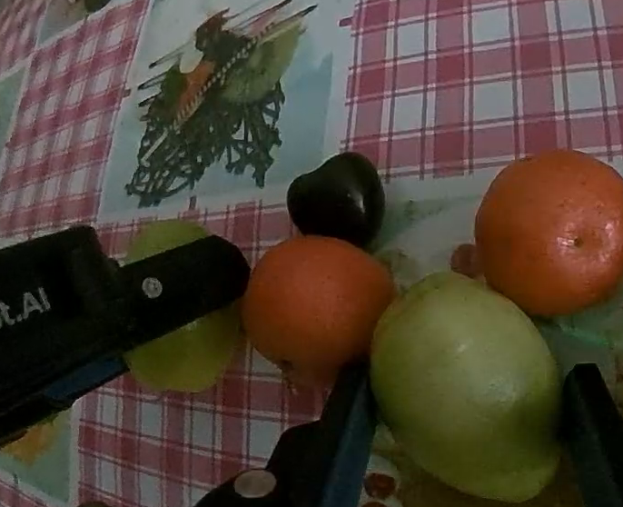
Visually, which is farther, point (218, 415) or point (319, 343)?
point (218, 415)

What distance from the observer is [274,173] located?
7.20 inches

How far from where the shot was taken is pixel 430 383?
0.102 meters

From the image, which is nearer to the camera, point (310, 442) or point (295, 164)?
point (310, 442)

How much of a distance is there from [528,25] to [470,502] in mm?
135

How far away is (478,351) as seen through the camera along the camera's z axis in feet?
0.330

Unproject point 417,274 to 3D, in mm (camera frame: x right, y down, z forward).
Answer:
(28, 6, 148)

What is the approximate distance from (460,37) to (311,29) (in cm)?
5.9

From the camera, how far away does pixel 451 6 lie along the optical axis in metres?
0.161

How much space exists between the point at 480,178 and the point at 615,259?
49mm

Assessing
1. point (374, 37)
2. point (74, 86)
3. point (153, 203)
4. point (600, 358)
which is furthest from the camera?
point (74, 86)

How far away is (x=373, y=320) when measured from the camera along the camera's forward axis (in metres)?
0.123

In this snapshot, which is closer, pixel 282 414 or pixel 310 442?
pixel 310 442

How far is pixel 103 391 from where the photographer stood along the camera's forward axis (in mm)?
209

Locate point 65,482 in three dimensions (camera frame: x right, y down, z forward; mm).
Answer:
(-113, 97, 214)

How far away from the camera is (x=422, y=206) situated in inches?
5.97

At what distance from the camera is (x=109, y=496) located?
0.647 feet

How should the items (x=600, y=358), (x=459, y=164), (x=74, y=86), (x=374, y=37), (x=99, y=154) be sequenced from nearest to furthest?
1. (x=600, y=358)
2. (x=459, y=164)
3. (x=374, y=37)
4. (x=99, y=154)
5. (x=74, y=86)

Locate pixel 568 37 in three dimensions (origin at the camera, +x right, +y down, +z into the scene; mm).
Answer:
(71, -63, 138)

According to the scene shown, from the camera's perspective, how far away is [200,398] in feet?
0.592

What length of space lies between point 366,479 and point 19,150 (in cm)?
27.3

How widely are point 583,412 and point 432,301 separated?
0.119 ft

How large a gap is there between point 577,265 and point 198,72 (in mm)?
172
